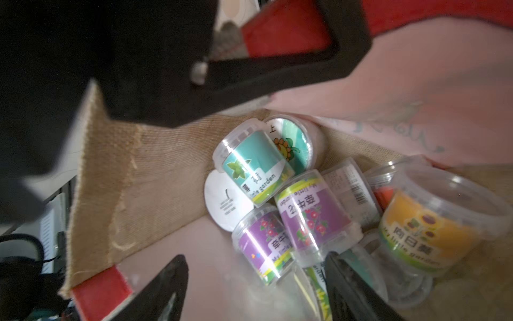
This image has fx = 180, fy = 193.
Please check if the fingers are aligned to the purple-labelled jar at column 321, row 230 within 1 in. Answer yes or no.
No
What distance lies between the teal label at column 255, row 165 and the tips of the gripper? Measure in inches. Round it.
Approximately 3 in.
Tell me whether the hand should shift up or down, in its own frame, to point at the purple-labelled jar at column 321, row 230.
Down.
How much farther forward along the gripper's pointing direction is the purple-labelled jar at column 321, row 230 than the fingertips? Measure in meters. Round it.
Approx. 0.05 m.
